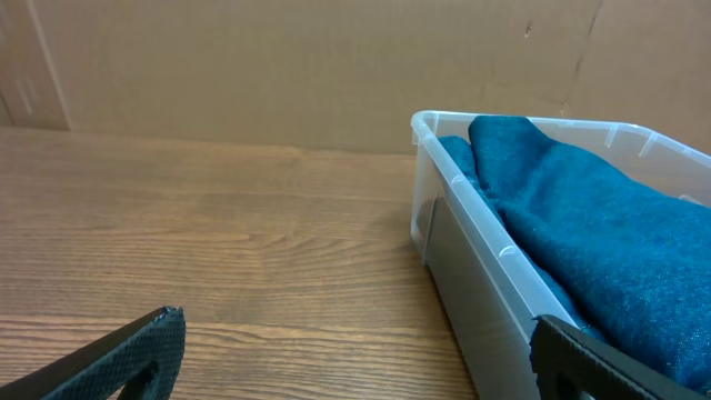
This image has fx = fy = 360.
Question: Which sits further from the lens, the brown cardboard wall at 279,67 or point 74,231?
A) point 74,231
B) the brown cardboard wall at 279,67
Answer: B

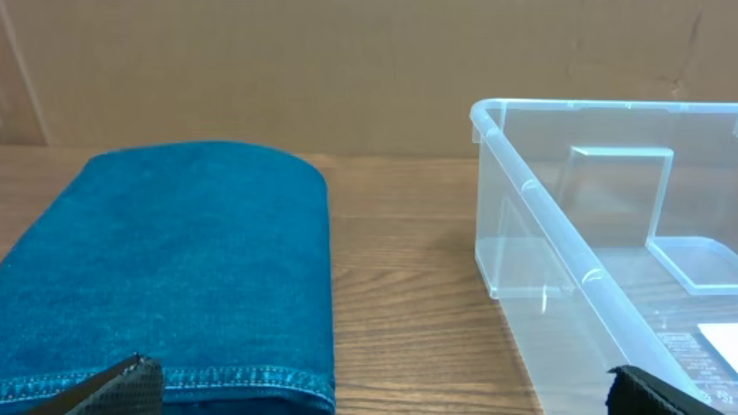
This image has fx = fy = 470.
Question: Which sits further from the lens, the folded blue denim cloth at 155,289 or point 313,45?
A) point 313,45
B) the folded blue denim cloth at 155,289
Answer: A

